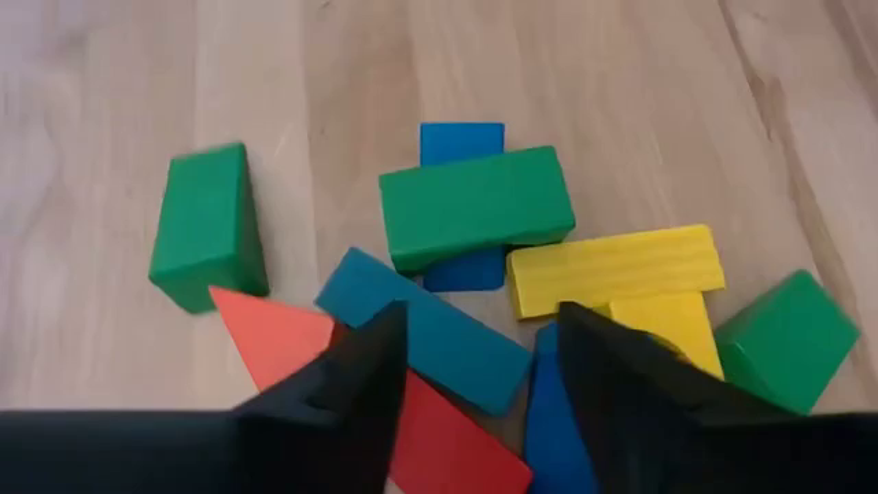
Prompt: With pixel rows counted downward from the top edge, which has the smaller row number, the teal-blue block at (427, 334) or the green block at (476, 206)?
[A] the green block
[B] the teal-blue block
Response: [A] the green block

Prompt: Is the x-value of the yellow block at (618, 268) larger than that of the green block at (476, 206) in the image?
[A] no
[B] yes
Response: [B] yes

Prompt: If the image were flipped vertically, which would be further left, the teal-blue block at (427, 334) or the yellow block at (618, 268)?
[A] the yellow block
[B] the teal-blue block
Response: [B] the teal-blue block

